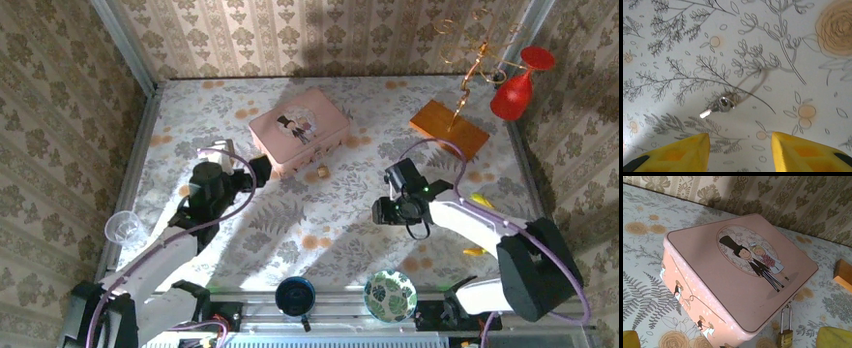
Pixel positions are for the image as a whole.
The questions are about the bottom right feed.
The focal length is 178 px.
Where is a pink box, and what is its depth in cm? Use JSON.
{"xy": [727, 272], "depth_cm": 24.2}
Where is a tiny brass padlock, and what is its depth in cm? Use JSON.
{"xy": [786, 337], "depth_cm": 29.0}
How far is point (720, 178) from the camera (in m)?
0.47
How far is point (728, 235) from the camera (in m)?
0.30
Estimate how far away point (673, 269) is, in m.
0.26
